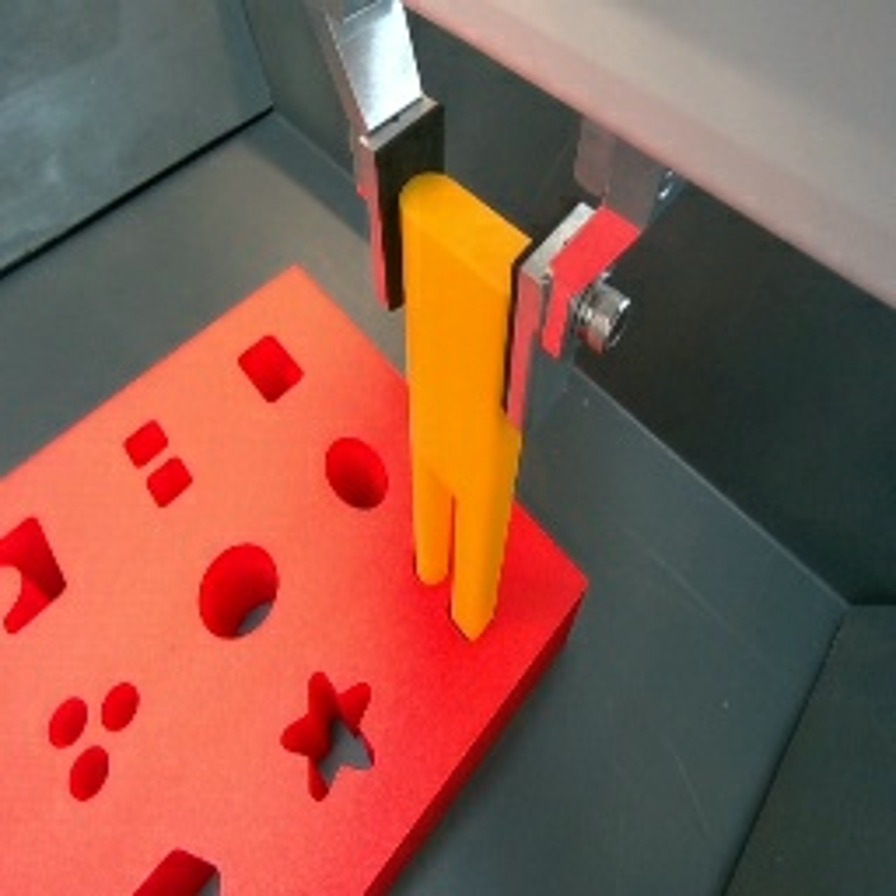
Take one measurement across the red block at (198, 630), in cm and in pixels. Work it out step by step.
Physical span ≈ 23.5 cm
Opposite edges: (37, 455), (404, 855)
Span in pixels = sqrt((404 - 37)^2 + (855 - 455)^2) = 543 px
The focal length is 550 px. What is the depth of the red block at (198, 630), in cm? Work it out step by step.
Depth = focal length * physical span / span in pixels = 550 * 23.5 / 543 = 23.8 cm
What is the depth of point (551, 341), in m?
0.11
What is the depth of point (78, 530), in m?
0.26
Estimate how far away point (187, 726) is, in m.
0.22
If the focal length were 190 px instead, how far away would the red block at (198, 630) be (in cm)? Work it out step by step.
Depth = focal length * physical span / span in pixels = 190 * 23.5 / 543 = 8.2 cm
